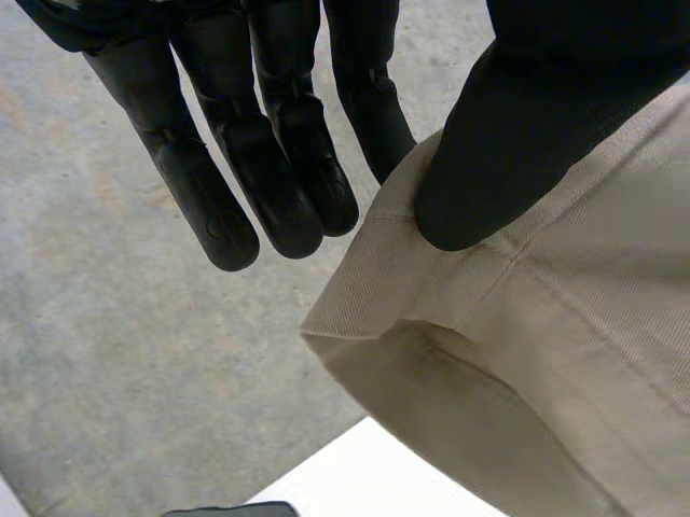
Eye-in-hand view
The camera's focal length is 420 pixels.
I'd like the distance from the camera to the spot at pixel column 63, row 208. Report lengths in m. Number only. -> 0.528
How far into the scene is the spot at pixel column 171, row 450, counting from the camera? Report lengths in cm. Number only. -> 54.7
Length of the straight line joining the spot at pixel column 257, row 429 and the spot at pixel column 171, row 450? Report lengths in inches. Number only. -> 4.4
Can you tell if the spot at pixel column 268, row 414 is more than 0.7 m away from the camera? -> No
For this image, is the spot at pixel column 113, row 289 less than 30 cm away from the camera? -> No
